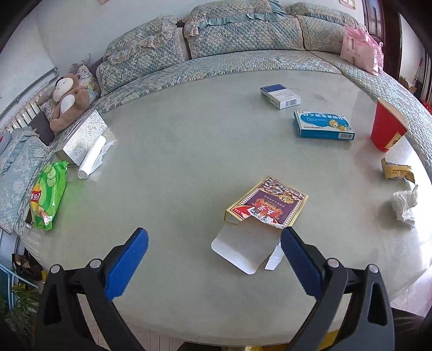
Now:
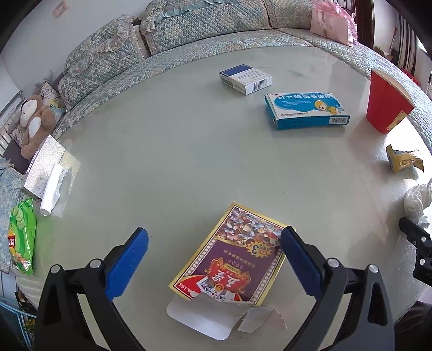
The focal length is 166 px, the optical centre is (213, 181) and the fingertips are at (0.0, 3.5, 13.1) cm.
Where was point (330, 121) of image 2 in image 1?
[339, 136]
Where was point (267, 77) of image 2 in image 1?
[297, 98]
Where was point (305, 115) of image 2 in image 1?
[321, 129]
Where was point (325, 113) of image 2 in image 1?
[336, 129]
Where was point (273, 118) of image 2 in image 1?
[298, 128]
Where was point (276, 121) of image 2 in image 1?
[300, 130]
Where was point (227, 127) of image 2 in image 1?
[264, 130]
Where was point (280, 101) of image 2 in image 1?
[304, 117]
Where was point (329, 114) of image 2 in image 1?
[339, 130]
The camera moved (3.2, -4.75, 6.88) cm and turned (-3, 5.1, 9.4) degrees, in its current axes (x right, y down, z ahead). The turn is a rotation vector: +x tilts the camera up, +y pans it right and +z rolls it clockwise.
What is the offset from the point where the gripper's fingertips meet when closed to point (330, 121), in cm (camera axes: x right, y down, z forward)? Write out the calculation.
Match in image 1: (339, 136)
Lens distortion: too large to triangulate
Depth by eye ~ 16.7 cm
Right of the camera ~ 15.3 cm
Down from the camera ~ -7.9 cm
Offset = (right, down, depth) - fingertips = (15.3, -7.9, 16.7) - (0.0, 3.5, 13.1) = (15.3, -11.4, 3.6) cm
Between the fingers? no
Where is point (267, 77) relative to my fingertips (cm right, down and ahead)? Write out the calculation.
Match in image 1: (297, 98)
Lens distortion: too large to triangulate
Depth by eye ~ 23.2 cm
Right of the camera ~ 9.1 cm
Down from the camera ~ -17.7 cm
Offset = (right, down, depth) - fingertips = (9.1, -17.7, 23.2) - (0.0, 3.5, 13.1) = (9.1, -21.2, 10.1) cm
Between the fingers? no
